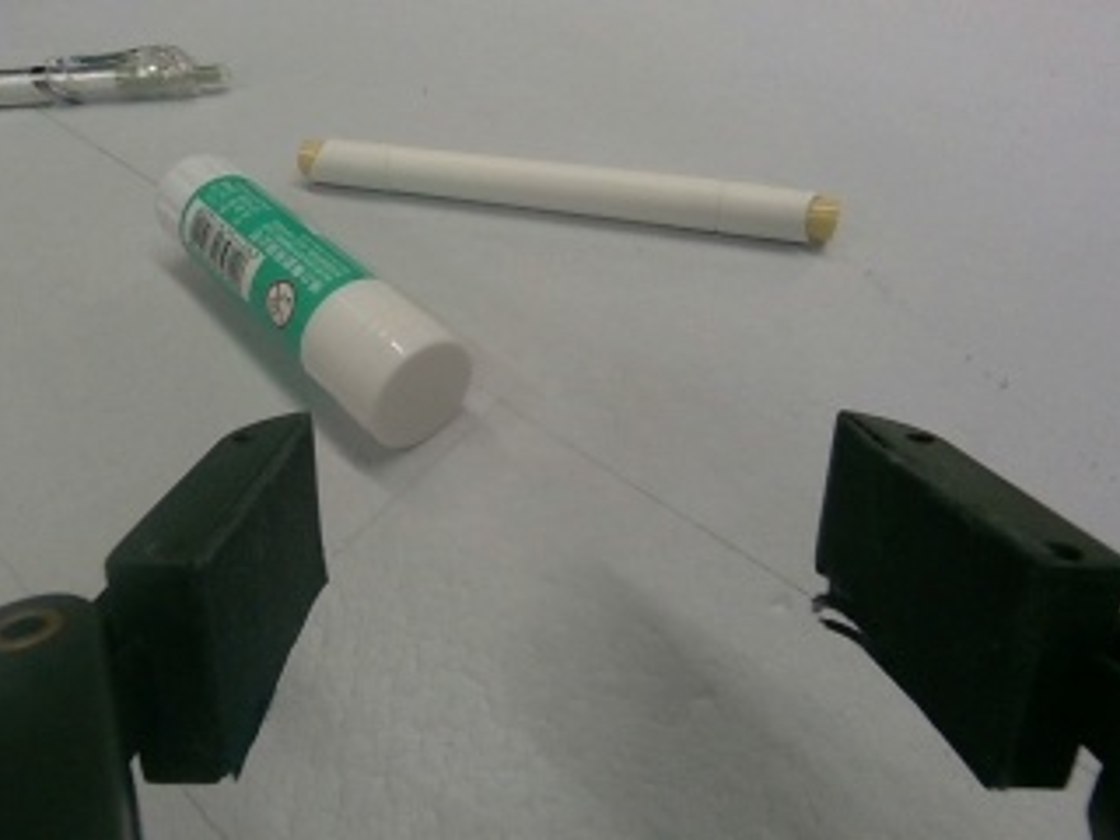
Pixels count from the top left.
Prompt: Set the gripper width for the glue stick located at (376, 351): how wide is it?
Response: I'd estimate 2.2 centimeters.

